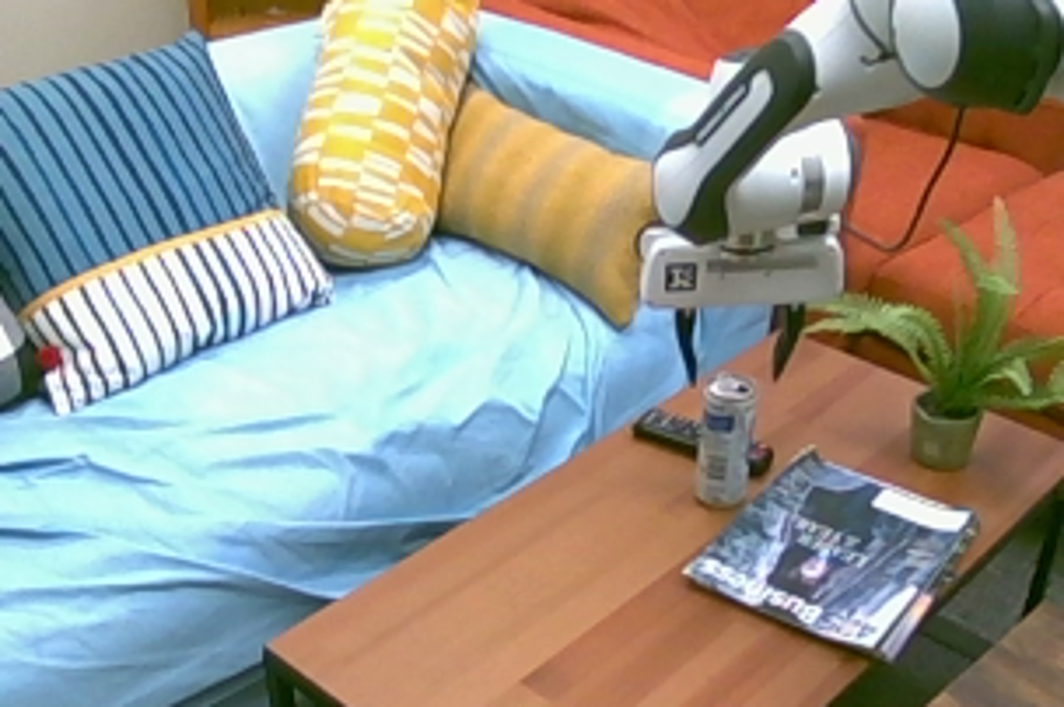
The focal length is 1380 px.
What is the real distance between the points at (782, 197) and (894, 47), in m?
0.231
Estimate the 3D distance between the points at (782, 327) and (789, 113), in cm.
39.5
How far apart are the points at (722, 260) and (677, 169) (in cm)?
20.3
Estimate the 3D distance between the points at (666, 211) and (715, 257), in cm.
17.1
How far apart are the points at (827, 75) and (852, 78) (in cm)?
1.8
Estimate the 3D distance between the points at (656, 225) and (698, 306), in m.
0.095
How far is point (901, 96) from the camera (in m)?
1.001
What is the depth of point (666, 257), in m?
1.340
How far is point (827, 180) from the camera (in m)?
1.180
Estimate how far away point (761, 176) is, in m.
1.161
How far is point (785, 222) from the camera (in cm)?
119.7
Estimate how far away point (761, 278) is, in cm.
135.8
